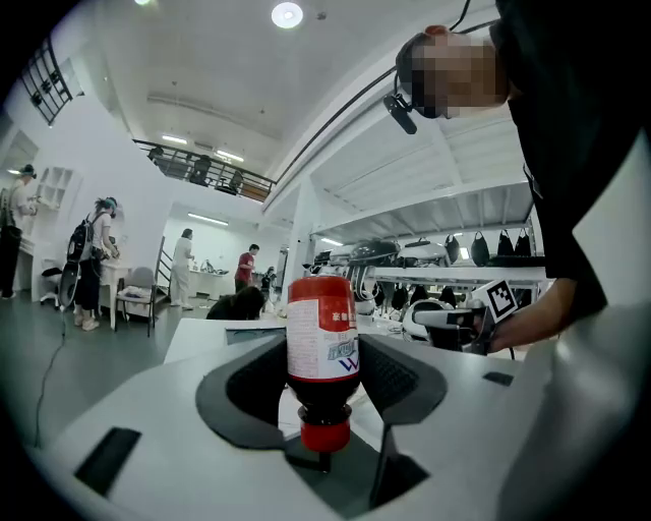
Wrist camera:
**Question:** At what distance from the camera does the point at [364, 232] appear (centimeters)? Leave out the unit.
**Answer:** 149.4

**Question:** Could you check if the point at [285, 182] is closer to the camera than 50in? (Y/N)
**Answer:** N

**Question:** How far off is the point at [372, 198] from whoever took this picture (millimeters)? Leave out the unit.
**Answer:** 2635

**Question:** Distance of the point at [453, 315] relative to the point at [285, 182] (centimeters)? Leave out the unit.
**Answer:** 288.9

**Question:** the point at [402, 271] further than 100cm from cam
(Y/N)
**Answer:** N

